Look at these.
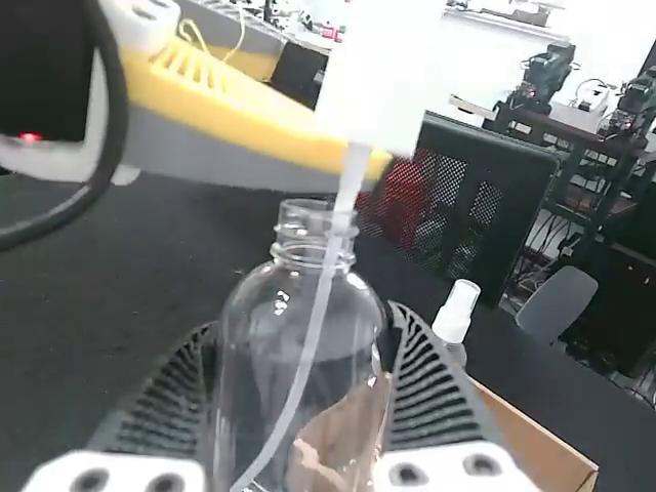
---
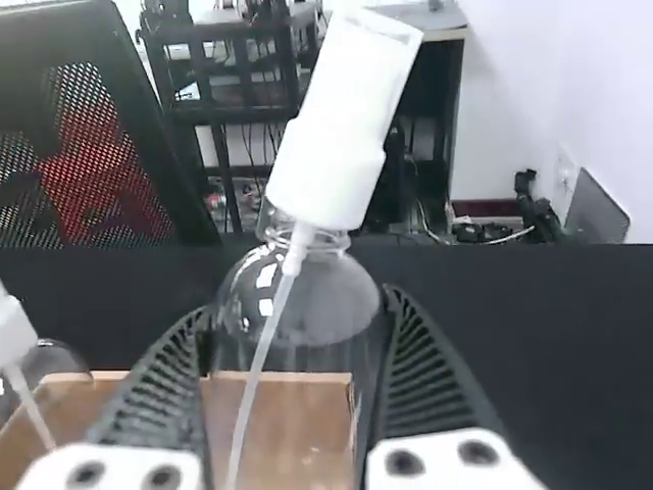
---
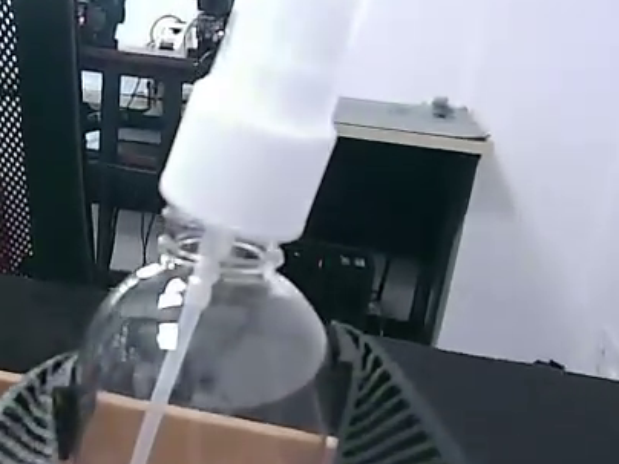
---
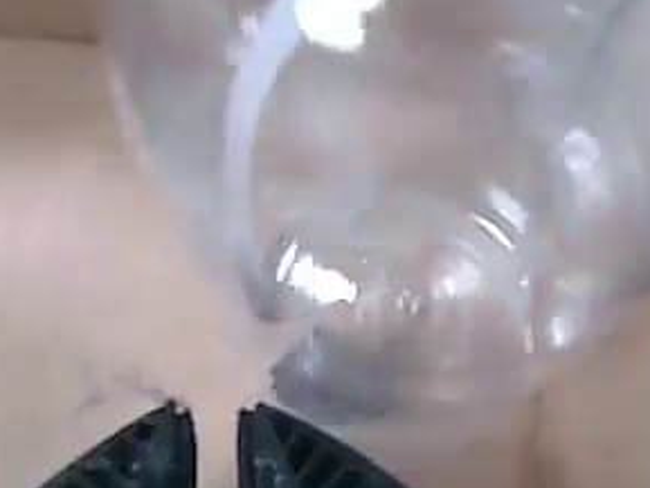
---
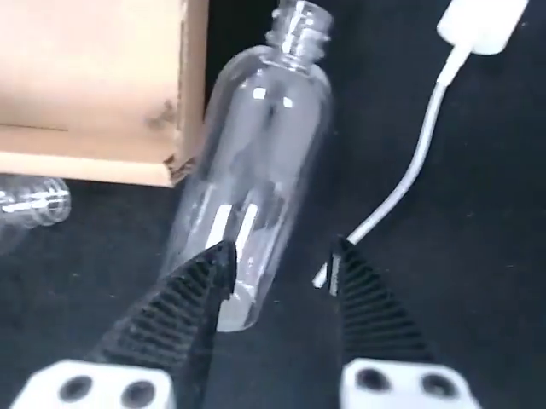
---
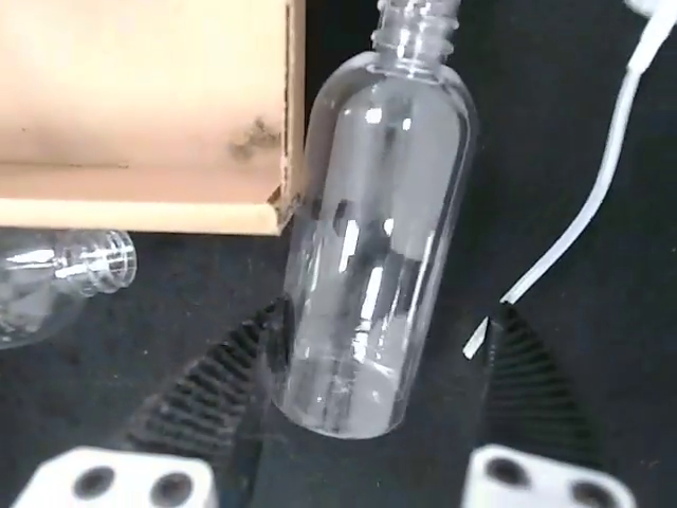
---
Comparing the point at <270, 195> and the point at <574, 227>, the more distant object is the point at <574, 227>.
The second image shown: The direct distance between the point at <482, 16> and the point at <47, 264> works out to 156.5 centimeters.
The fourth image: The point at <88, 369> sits 14.2 centimeters from the camera.
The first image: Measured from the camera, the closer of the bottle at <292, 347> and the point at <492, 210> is the bottle at <292, 347>.
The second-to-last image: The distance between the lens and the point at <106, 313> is 17.5 centimeters.
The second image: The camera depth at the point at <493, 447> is 7.8 centimeters.
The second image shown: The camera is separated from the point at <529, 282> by 31.4 centimeters.
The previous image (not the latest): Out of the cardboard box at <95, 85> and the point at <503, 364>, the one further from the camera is the point at <503, 364>.
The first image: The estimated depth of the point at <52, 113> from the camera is 10.6 centimeters.
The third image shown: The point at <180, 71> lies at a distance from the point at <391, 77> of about 76.8 centimeters.
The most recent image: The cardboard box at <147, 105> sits 14.3 centimeters from the camera.
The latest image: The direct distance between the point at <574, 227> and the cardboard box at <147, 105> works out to 13.3 centimeters.
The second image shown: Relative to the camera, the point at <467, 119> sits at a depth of 169.9 centimeters.
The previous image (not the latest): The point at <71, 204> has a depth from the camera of 16.5 centimeters.
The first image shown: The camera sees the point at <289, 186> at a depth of 11.4 centimeters.
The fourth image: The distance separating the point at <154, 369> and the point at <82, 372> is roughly 1.0 centimeters.
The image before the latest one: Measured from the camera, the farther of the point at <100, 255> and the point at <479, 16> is the point at <100, 255>.
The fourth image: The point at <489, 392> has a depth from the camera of 14.1 centimeters.
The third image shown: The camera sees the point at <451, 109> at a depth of 185.2 centimeters.
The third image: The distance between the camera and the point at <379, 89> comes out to 193.5 centimeters.
